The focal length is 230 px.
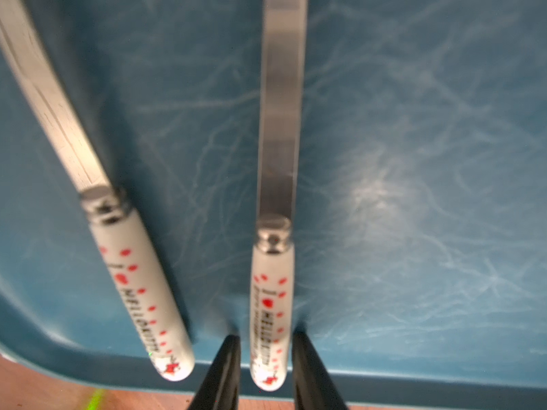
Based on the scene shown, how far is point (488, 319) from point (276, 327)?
3.02 inches

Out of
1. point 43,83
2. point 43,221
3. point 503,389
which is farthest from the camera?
point 503,389

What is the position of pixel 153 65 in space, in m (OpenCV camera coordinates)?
(-0.022, -0.024, 0.041)

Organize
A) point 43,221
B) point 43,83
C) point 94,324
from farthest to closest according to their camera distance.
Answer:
point 94,324
point 43,221
point 43,83

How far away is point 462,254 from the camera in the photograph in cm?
6.5

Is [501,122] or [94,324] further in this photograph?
[94,324]

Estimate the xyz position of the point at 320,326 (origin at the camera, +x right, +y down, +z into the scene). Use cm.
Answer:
(1.8, 4.4, 8.9)

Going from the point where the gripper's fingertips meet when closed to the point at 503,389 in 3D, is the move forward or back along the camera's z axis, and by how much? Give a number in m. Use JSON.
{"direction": "forward", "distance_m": 0.023}

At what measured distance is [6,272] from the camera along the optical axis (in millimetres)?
78

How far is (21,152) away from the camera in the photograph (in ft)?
0.171

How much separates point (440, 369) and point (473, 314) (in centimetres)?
4.7

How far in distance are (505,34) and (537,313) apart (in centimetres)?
9.1

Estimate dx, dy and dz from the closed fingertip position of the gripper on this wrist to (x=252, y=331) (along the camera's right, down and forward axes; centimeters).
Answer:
(-0.6, -1.0, -1.7)

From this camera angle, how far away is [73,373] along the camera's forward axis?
111mm

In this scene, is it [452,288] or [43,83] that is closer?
[43,83]

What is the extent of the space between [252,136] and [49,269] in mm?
84

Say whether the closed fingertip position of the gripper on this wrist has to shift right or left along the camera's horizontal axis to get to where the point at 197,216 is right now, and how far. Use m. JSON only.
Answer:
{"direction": "left", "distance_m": 0.019}

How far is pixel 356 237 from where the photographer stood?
62 mm

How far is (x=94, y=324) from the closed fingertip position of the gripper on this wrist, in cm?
7.6

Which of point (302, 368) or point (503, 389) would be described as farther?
point (503, 389)

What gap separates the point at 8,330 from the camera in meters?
0.089

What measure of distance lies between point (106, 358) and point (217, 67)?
0.475 ft

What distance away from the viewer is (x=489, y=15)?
3.6cm

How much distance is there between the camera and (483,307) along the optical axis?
7.9 centimetres

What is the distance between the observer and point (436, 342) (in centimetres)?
9.4

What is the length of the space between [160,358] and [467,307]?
0.109 metres

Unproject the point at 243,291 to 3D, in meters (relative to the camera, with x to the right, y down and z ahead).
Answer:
(-0.010, 0.028, 0.078)
